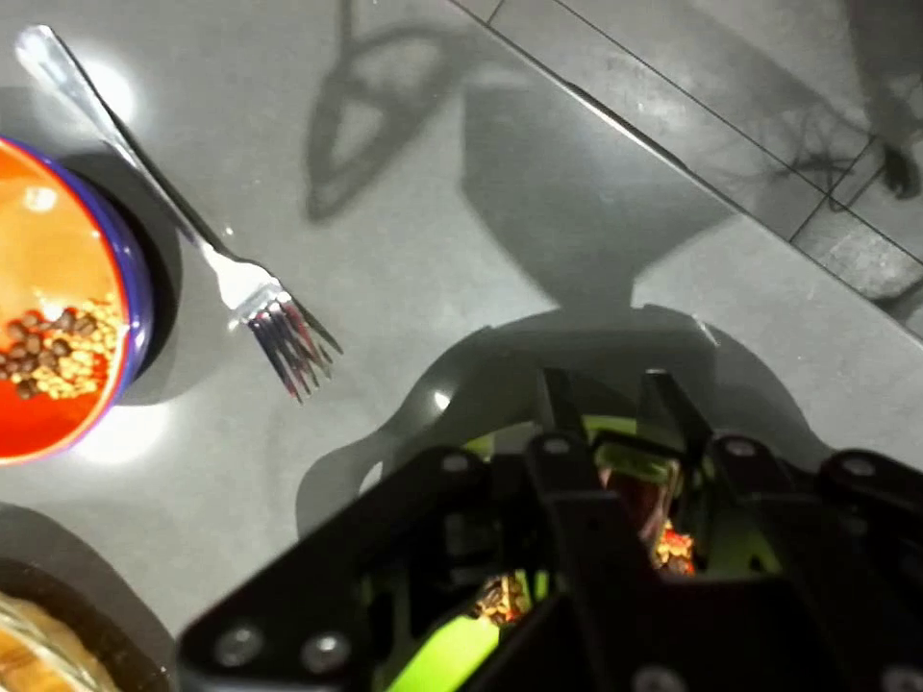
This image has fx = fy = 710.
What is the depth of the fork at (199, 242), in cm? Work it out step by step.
True size ≈ 19.5 cm
Edges: (15, 41), (317, 371)
Size in the image = sqrt((317 - 15)^2 + (371 - 41)^2) = 447 px
Distance from the camera = focal length * true size / size in the image = 710 * 19.5 / 447 = 31.0 cm
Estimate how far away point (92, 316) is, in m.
0.319
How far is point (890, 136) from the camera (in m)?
1.099
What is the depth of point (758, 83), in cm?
110.5
